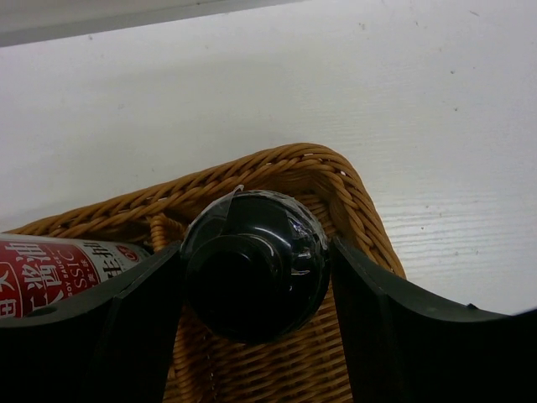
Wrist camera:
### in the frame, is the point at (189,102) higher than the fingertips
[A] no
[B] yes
B

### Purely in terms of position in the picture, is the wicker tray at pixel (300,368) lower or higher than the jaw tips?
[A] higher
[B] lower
B

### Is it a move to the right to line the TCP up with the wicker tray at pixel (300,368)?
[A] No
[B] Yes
B

